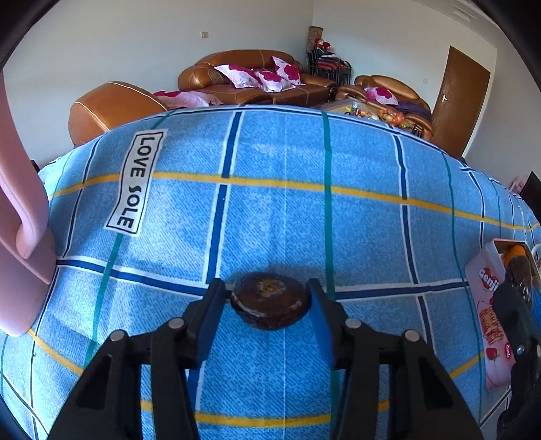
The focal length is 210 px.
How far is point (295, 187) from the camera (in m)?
0.150
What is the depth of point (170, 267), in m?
0.127
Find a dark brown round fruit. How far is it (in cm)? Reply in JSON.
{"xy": [269, 301], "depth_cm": 9.7}
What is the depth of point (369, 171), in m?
0.157
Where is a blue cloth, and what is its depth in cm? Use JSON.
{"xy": [235, 203], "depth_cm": 14.5}
